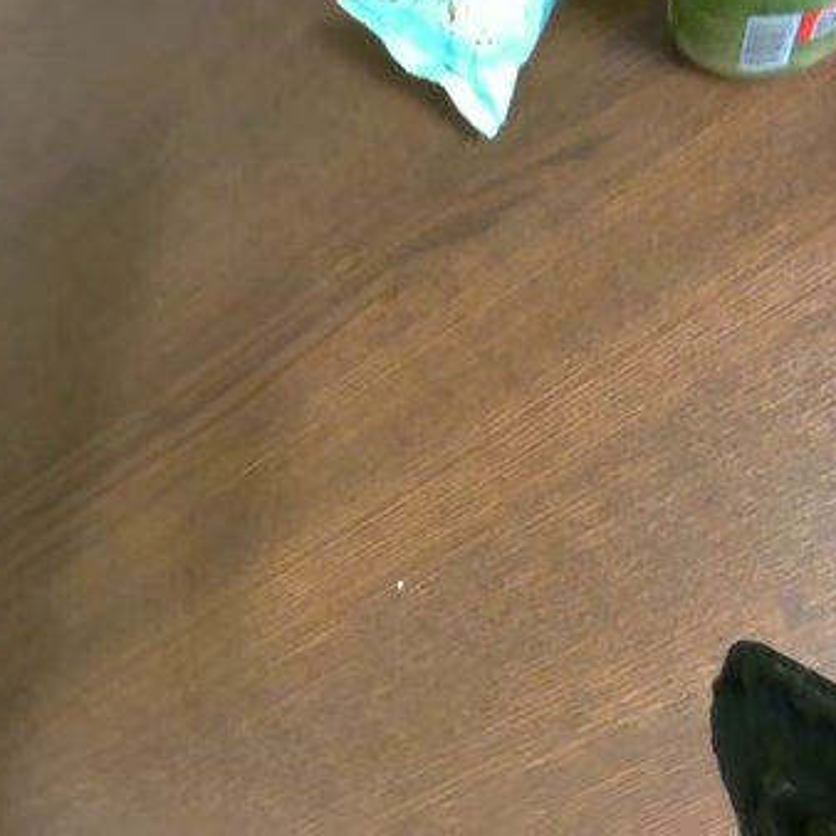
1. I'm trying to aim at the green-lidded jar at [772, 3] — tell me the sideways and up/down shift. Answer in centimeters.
14.1 centimeters to the right and 7.7 centimeters up
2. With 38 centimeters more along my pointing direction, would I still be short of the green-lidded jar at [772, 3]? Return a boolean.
false
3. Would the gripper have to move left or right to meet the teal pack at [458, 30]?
right
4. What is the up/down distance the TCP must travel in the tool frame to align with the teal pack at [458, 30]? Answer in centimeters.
6.8 centimeters up
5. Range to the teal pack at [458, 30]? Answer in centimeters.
29.9 centimeters
